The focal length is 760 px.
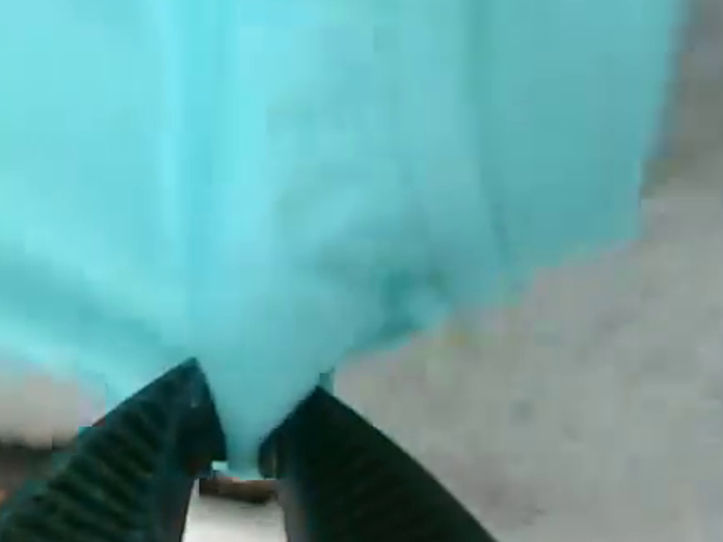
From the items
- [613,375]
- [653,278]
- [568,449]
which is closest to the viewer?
[653,278]

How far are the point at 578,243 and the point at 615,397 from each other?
5.8 cm

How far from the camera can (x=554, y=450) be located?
21.6 centimetres

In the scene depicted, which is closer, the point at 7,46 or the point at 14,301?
the point at 7,46

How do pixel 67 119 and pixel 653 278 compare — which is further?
pixel 653 278

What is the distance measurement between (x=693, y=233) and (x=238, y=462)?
0.317ft

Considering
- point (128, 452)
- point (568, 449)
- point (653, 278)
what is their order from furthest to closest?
point (568, 449), point (653, 278), point (128, 452)

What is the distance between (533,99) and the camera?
13.0 centimetres

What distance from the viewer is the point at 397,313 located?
0.168 metres

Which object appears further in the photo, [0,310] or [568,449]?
[568,449]

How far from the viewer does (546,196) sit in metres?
0.145

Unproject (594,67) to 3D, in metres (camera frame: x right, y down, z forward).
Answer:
(0.036, -0.032, 0.125)

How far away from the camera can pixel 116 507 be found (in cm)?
9.2

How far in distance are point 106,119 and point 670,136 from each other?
0.100 meters

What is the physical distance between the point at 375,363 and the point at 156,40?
0.098 metres

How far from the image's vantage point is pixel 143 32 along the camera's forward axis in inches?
4.89

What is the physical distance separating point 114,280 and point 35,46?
57mm

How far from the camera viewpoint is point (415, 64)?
12.7cm

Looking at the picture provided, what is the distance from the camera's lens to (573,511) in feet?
0.790

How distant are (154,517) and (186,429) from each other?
19 millimetres

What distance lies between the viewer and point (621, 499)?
233 millimetres

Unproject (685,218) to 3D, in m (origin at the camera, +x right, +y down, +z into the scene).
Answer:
(0.060, -0.010, 0.151)

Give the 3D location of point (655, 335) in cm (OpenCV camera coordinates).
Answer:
(6.5, 1.4, 17.7)
